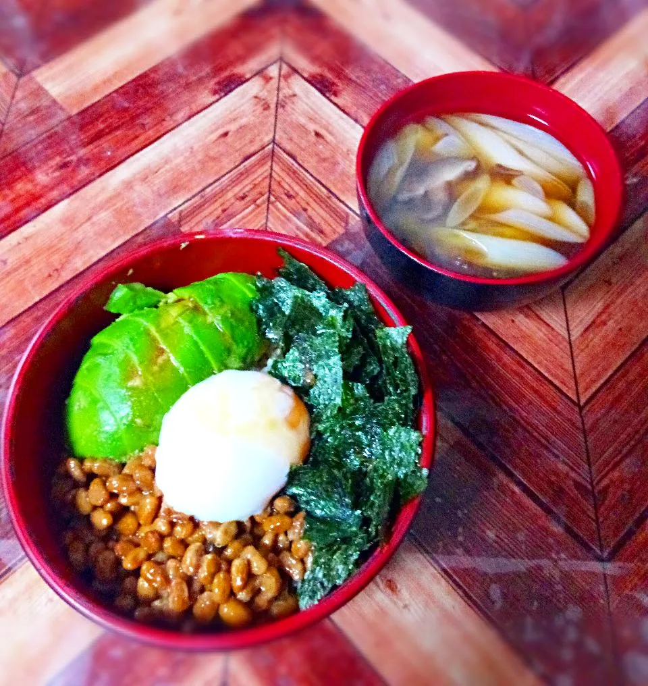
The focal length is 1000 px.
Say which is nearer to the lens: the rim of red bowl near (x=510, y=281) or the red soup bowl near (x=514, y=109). the rim of red bowl
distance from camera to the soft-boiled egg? ~365 millimetres
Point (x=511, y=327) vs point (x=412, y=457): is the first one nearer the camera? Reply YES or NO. NO
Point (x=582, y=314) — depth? ~438 millimetres
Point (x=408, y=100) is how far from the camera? ~435 millimetres
